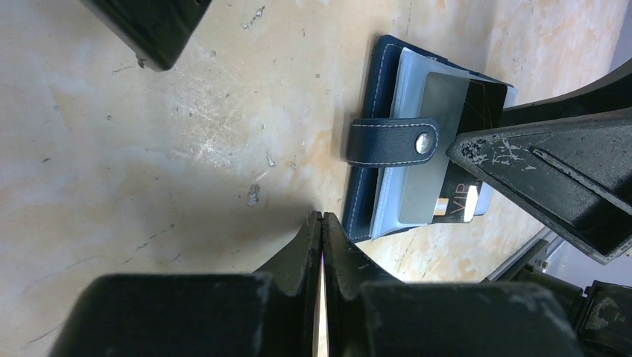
<question>Say the depth of pixel (225, 262). Use cm. Return JSON.</question>
<answer>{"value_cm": 12.8}</answer>
<question>Say the depth of pixel (324, 91). Use cm. Return JSON.</question>
<answer>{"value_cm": 13.7}</answer>
<question>Say the depth of pixel (247, 160). Use cm. Return JSON.</question>
<answer>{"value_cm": 12.2}</answer>
<question>Say the depth of pixel (326, 222). Use cm. Return JSON.</question>
<answer>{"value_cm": 12.7}</answer>
<question>Say the depth of pixel (522, 146). Use cm. Return JSON.</question>
<answer>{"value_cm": 14.4}</answer>
